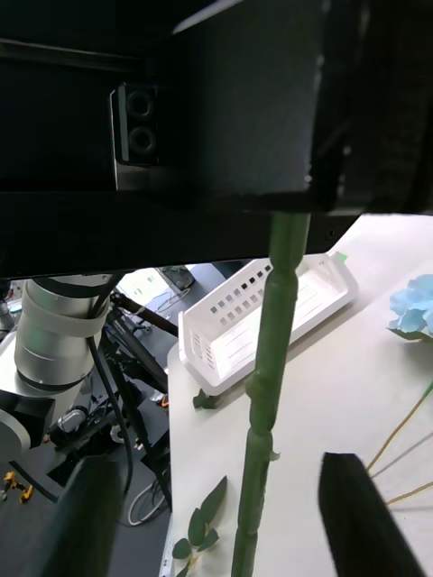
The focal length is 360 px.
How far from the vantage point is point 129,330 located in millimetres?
1172

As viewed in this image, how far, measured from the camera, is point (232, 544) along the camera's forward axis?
0.45 m

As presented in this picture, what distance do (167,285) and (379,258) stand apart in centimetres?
382.7

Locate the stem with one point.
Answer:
[271,361]

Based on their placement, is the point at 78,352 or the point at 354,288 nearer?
the point at 78,352

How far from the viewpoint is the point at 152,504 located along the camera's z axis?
174.8cm

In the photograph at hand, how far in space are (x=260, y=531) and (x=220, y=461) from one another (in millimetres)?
151

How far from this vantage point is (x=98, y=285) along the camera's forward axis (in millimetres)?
275

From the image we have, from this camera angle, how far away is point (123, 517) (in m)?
1.82

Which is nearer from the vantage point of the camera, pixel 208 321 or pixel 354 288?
pixel 354 288

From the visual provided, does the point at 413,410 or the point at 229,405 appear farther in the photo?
the point at 229,405

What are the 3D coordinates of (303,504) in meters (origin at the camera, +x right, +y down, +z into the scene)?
(0.114, 0.266, 0.435)

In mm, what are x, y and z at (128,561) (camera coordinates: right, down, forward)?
(-373, 1216, 1567)

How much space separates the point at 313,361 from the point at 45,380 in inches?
17.96

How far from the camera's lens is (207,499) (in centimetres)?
53.3

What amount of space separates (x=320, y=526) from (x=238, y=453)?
0.19m

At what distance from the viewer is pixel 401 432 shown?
42.8 cm

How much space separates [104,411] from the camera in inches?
100.05
